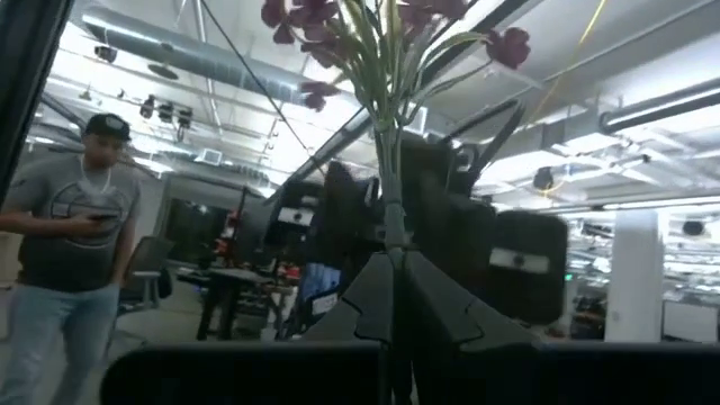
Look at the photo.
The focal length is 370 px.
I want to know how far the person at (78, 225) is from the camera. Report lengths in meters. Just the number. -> 1.62
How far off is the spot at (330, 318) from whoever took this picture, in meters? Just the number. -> 0.07
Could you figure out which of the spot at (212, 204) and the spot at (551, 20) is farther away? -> spot at (212, 204)
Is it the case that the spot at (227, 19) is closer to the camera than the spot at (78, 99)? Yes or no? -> Yes
